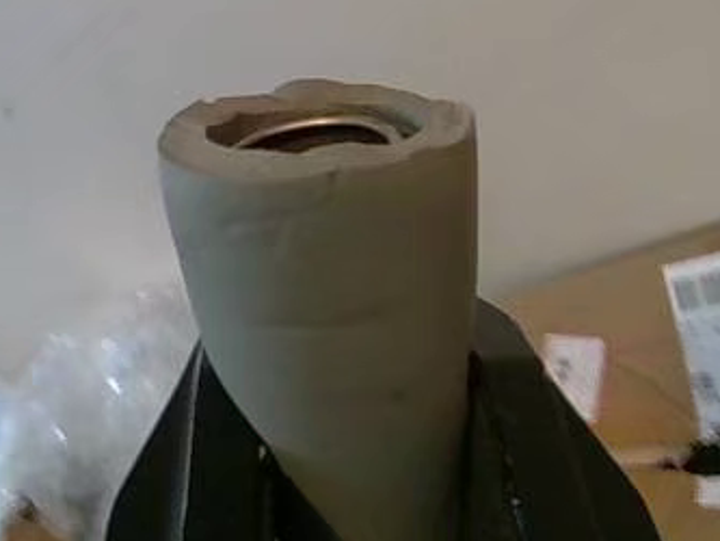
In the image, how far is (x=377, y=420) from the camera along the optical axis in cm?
7.3

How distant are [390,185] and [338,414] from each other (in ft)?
0.067

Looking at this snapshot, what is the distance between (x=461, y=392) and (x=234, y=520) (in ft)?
0.076

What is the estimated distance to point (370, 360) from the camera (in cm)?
7.0

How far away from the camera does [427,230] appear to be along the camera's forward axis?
2.56 inches

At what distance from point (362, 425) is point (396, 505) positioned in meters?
0.011

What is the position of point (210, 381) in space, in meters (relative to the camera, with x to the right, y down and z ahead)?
(-0.013, 0.009, 0.075)

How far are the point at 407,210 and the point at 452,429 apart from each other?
24 mm

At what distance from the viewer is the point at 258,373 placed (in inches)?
2.69

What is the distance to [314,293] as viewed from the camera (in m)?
0.066

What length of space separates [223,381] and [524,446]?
0.026 meters

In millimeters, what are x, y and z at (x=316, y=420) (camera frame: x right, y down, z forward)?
(-4, 12, 70)

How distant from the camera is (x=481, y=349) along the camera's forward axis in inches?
3.28

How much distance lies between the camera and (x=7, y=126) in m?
0.707

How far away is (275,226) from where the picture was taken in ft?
0.202

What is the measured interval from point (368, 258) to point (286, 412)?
0.014m

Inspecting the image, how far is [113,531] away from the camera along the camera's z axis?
0.068 metres

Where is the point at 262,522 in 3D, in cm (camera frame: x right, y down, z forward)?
(-0.7, 1.9, 6.7)
